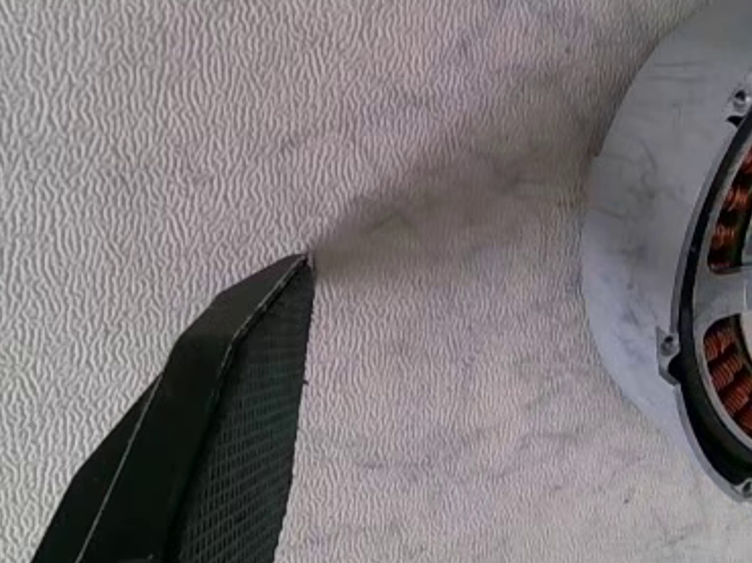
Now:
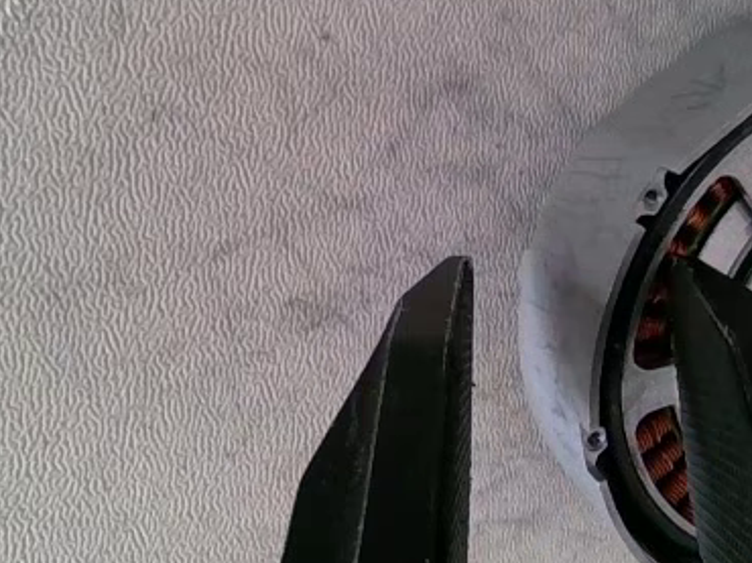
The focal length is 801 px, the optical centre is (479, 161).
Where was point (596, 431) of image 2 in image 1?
[671, 336]
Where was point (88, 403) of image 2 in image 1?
[149, 293]
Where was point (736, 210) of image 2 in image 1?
out of view
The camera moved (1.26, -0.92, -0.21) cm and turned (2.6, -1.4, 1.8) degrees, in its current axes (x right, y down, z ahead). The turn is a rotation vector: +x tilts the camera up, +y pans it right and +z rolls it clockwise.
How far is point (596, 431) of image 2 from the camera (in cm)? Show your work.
In image 1: (671, 336)
Lens distortion: small
With the camera's turn undone = (671, 336) rotated by (-2.6, 1.4, -1.8) degrees = (700, 369)
Disparity in x = 700 - 596 = 104 px
Pixels from centre = 700 - 479 = 221 px
Depth = (focal length × move right - pixels from centre × move ahead) / disparity = (801 × 1.26 - 221 × (-0.21)) / 104 = (1009.26 - (-46.41)) / 104 = 1055.67 / 104 = 10.2 cm
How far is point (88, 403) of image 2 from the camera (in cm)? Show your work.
In image 1: (149, 293)
Lens distortion: small
With the camera's turn undone = (149, 293) rotated by (-2.6, 1.4, -1.8) degrees = (174, 339)
Disparity in x = 174 - 88 = 86 px
Pixels from centre = 174 - 479 = -305 px
Depth = (focal length × move right - pixels from centre × move ahead) / disparity = (801 × 1.26 - (-305) × (-0.21)) / 86 = (1009.26 - 64.05) / 86 = 945.21 / 86 = 11.0 cm
